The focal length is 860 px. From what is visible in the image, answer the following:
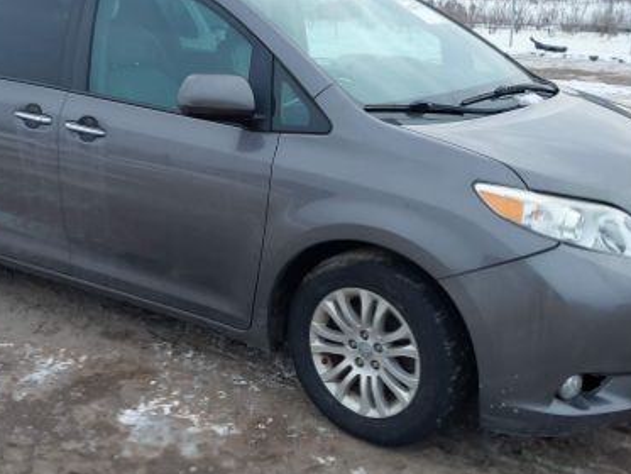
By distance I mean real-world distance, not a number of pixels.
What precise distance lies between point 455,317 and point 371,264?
1.16 feet

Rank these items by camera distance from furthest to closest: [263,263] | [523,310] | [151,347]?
1. [151,347]
2. [263,263]
3. [523,310]

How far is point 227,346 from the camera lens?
13.7 ft

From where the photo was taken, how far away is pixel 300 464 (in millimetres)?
3217

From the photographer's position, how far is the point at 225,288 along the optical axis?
358cm

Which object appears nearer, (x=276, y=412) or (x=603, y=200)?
(x=603, y=200)

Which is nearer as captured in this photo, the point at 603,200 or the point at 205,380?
the point at 603,200

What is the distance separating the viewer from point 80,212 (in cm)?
393

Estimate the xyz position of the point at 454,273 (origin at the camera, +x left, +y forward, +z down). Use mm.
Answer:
(-470, 2984, 124)

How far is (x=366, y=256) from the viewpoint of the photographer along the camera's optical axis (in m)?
3.22

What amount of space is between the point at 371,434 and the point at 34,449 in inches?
50.9

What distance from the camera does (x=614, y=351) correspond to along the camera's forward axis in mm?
2937

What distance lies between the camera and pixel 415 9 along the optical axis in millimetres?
4416

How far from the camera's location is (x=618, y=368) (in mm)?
2970

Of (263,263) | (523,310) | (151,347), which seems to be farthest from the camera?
(151,347)

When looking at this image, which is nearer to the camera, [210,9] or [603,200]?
[603,200]

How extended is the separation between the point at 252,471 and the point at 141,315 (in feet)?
5.15

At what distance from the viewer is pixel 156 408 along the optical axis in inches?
141

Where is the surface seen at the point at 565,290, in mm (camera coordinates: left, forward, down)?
(-809, 2874, 173)

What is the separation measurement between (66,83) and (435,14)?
192 centimetres

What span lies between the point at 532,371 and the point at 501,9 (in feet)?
71.0

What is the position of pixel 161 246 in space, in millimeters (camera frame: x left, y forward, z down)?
(670, 3708, 41)

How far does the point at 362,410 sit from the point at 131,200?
53.0 inches
